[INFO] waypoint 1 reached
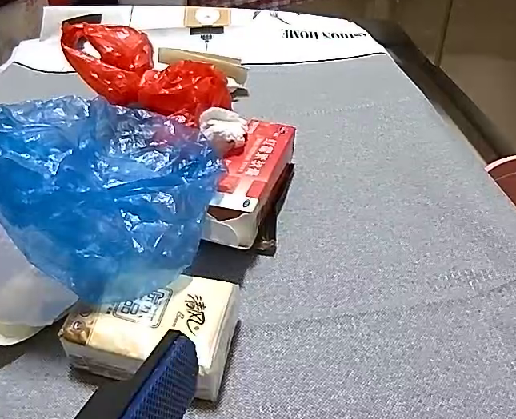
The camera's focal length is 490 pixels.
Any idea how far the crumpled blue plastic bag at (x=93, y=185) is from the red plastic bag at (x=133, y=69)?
about 16.2 cm

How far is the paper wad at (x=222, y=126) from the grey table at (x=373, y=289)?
about 13.8 cm

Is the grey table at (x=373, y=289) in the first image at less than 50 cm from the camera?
yes

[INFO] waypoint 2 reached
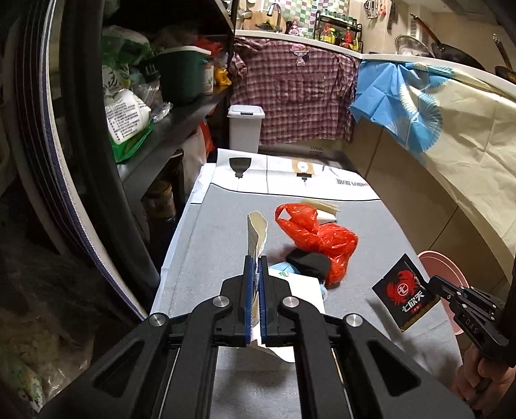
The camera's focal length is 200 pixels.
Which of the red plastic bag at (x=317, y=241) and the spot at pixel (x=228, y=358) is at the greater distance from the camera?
the red plastic bag at (x=317, y=241)

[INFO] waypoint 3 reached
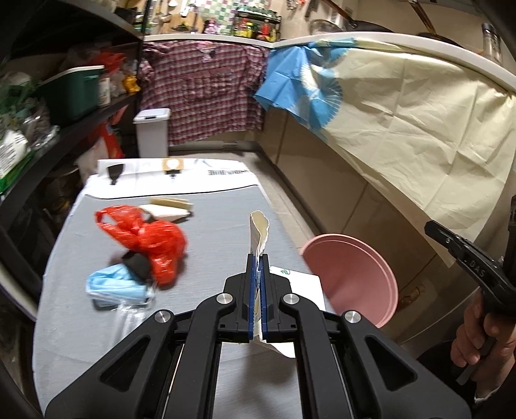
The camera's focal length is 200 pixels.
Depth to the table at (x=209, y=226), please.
about 35.8 cm

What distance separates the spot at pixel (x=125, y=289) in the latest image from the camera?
about 19.8 cm

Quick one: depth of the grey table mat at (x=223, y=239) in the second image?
about 32.5 cm

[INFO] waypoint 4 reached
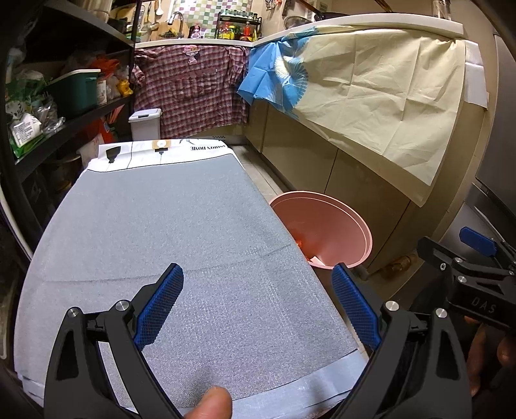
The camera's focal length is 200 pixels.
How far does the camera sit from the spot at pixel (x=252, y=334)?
about 18.2 cm

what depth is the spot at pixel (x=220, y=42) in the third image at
about 85.7 cm

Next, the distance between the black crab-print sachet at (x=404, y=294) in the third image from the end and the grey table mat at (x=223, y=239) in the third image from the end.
about 28.7 cm

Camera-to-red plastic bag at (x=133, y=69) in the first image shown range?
about 34.2 cm

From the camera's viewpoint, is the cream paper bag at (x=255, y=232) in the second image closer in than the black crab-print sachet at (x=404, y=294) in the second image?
yes

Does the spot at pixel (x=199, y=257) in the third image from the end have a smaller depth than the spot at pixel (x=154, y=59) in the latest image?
yes

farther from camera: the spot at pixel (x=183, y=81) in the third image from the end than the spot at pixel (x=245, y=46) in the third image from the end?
no

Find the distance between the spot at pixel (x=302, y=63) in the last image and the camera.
about 55.9 cm

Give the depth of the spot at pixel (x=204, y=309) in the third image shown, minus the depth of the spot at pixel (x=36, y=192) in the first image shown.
-12.2 cm

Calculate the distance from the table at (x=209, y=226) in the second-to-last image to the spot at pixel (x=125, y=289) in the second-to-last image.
about 19.4 cm

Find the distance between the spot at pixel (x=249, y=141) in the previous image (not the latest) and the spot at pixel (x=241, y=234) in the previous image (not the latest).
about 118.0 cm

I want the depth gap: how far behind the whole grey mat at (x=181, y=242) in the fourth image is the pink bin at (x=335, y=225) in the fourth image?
about 23.2 cm

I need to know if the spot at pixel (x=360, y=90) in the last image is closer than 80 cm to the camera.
yes

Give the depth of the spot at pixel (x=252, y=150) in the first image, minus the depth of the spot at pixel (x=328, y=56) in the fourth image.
-13.4 cm

